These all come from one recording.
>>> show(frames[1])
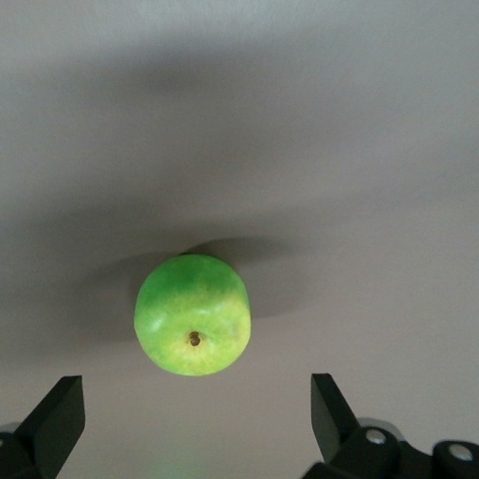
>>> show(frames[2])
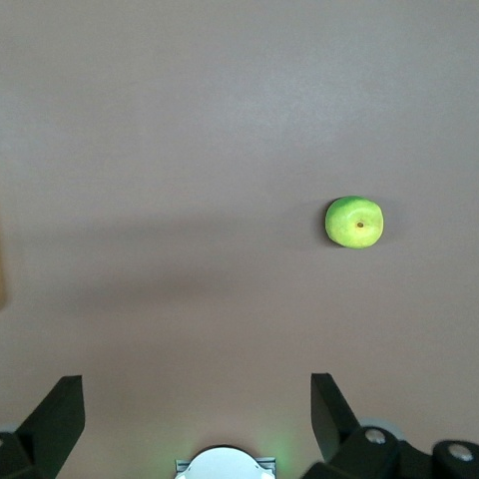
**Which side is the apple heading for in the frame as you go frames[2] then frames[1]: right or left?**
left

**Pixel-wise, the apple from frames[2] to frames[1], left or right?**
left

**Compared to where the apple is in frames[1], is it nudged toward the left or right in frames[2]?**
right

